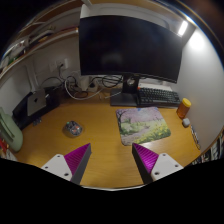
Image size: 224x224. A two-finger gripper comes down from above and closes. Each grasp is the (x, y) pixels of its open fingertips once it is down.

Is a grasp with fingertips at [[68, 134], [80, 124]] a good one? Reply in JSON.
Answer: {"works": true}

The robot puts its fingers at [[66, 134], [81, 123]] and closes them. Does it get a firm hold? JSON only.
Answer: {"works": true}

